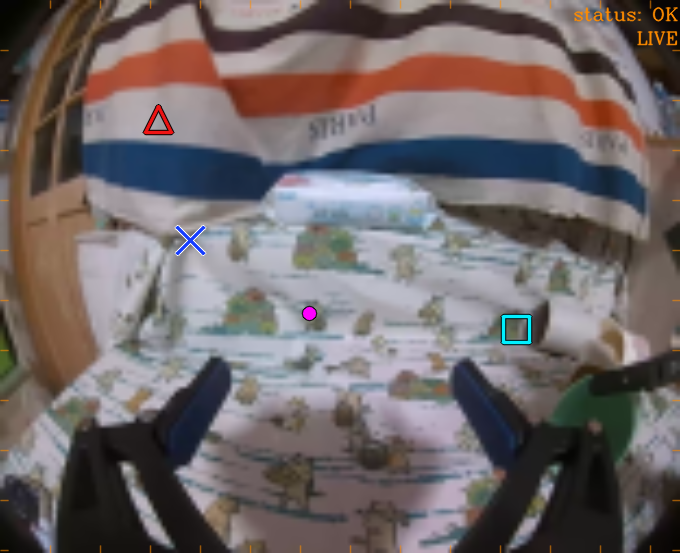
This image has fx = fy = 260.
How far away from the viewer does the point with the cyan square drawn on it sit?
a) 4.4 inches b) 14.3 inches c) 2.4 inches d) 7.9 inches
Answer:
b
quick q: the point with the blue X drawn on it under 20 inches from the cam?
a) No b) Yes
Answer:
b
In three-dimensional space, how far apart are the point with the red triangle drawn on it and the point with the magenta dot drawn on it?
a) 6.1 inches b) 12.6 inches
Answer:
b
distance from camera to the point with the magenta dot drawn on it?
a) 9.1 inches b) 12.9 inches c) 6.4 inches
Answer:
b
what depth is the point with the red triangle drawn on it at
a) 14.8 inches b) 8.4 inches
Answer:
b
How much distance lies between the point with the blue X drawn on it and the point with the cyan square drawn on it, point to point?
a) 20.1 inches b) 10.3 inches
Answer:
a
